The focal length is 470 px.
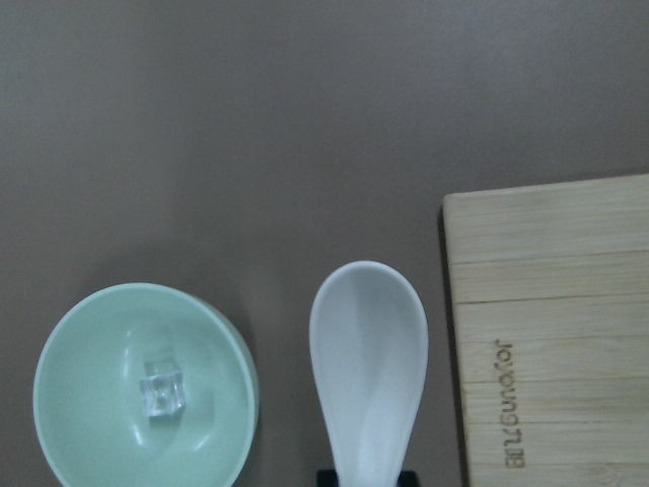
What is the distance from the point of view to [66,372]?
0.29m

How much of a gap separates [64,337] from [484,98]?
0.29 metres

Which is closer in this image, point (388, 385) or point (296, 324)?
point (388, 385)

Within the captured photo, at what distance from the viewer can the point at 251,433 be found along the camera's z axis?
0.809ft

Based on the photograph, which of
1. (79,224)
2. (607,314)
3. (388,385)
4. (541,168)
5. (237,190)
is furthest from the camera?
(79,224)

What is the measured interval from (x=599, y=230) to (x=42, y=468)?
0.40 m

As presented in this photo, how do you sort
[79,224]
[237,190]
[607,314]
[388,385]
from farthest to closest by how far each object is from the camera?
[79,224] → [237,190] → [607,314] → [388,385]

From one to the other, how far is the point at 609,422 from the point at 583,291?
0.231ft

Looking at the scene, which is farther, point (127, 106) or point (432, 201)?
point (127, 106)

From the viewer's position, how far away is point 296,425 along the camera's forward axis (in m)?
0.30

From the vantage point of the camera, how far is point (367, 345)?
7.06 inches

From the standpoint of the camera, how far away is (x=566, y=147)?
0.28 metres

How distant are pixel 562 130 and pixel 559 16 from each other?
6.9 centimetres

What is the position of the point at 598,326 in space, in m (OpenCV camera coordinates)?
(0.147, 0.045, 0.252)

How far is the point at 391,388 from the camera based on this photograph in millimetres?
168

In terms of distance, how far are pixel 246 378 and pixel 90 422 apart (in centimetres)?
12.2

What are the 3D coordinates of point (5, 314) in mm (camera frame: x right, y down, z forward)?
(-237, 53, 346)

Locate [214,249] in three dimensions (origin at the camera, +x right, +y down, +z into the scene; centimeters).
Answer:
(-7.5, 0.5, 31.6)

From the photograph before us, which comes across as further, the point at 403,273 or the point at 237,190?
the point at 237,190

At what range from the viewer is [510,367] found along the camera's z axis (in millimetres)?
260

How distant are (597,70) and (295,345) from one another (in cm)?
24.6

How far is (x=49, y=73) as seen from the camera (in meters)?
0.35

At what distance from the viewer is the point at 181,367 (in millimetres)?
310
